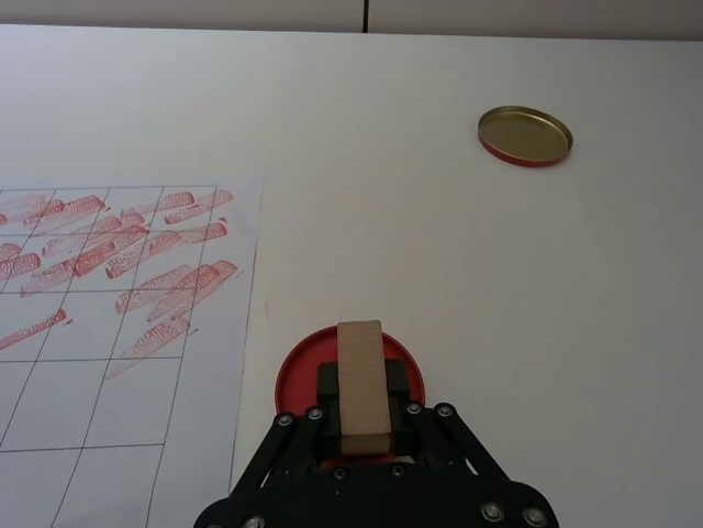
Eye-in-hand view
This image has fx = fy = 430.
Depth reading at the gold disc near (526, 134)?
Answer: 308mm
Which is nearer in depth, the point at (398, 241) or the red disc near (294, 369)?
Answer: the red disc near (294, 369)
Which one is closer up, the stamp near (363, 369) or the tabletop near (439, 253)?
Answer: the stamp
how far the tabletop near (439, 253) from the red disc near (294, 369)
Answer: 105mm
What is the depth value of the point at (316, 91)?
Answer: 335mm
